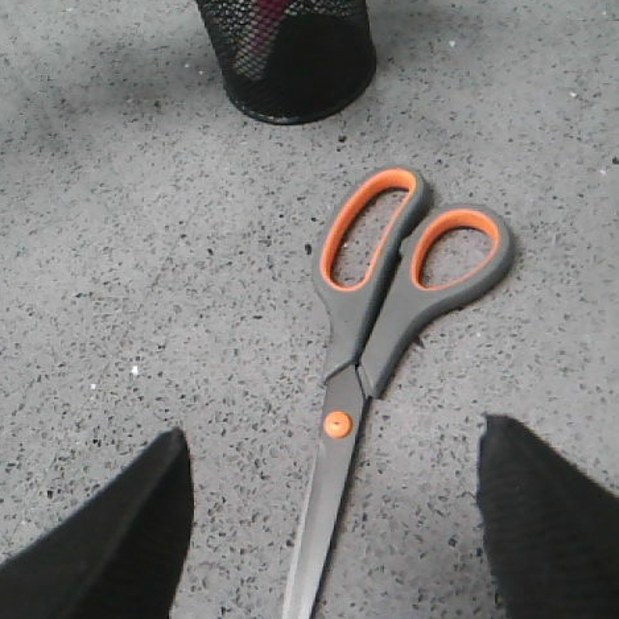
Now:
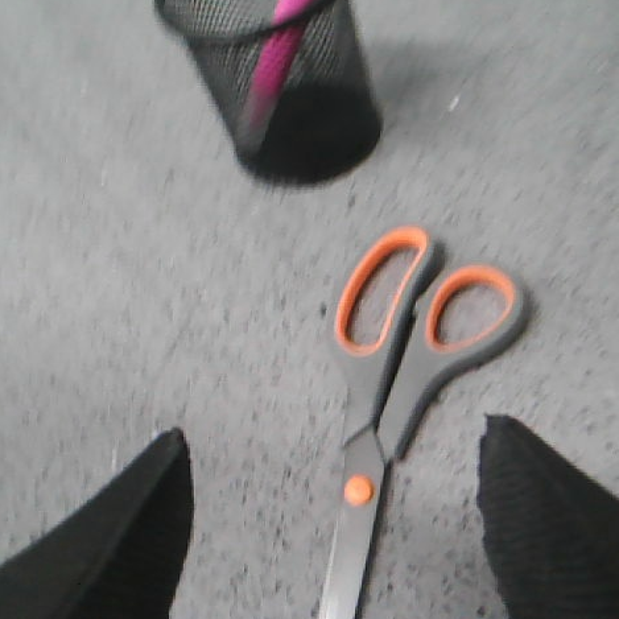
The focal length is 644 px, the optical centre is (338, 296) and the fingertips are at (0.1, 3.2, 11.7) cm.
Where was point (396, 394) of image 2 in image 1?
[378, 334]
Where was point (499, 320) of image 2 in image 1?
[483, 262]
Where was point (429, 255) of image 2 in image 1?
[418, 196]
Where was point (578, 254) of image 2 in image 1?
[565, 200]
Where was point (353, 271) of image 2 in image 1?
[340, 210]
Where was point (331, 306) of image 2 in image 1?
[317, 245]
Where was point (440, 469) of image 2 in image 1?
[418, 406]
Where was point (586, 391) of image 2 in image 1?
[564, 334]
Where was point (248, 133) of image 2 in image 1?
[241, 64]
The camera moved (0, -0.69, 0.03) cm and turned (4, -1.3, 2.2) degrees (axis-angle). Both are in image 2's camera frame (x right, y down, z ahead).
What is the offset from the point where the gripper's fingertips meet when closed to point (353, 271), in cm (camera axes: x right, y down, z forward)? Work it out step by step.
Same point in image 1: (340, 210)
Lens distortion: small
Corrected for the turn = (340, 210) rotated by (-4, 1.3, -2.2) degrees = (352, 255)
Parallax in y = 255 − 271 = -16 px
Pixels from centre = 255 − 296 = -41 px
Depth = (focal length × move down − pixels from centre × move ahead) / parallax = (644 × (-0.69) − (-41) × 0.03) / (-16) = (-444.36 − (-1.23)) / (-16) = -443.13 / (-16) = 27.7 cm
Right of the camera = (x − centre x) × depth / focal length = (353 − 338) × 27.7 / 644 = 0.6 cm
Down from the camera = (y − centre y) × depth / focal length = (271 − 296) × 27.7 / 644 = -1.1 cm
From the fingertips = (right, down, depth) − fingertips = (0.6, -1.1, 27.7) − (0.1, 3.2, 11.7) = (0.5, -4.3, 16.0) cm
Between the fingers? no
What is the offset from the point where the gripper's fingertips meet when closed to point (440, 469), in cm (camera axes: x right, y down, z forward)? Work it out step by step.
Same point in image 1: (418, 406)
Lens distortion: small
Corrected for the turn = (418, 406) rotated by (-4, 1.3, -2.2) degrees = (439, 450)
Parallax in y = 450 − 469 = -19 px
Pixels from centre = 450 − 296 = 154 px
Depth = (focal length × move down − pixels from centre × move ahead) / parallax = (644 × (-0.69) − 154 × 0.03) / (-19) = (-444.36 − 4.62) / (-19) = -448.98 / (-19) = 23.6 cm
Right of the camera = (x − centre x) × depth / focal length = (440 − 338) × 23.6 / 644 = 3.7 cm
Down from the camera = (y − centre y) × depth / focal length = (469 − 296) × 23.6 / 644 = 6.3 cm
From the fingertips = (right, down, depth) − fingertips = (3.7, 6.3, 23.6) − (0.1, 3.2, 11.7) = (3.6, 3.1, 11.9) cm
Between the fingers? no
